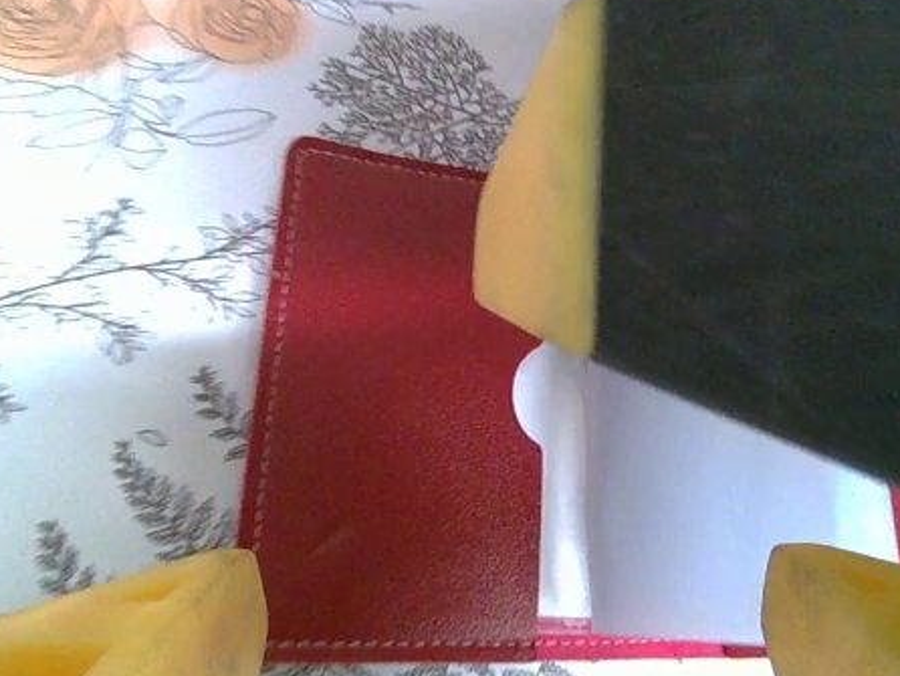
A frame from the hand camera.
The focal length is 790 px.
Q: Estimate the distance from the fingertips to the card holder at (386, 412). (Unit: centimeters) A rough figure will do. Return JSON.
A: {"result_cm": 7}
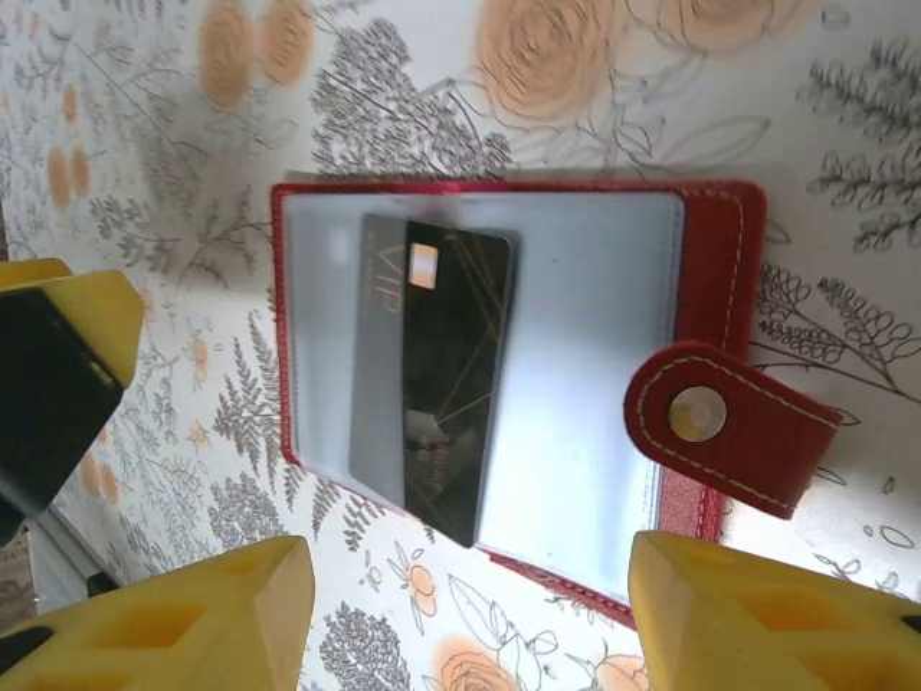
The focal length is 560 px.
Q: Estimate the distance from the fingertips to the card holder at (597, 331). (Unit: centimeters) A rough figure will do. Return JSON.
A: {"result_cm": 6}
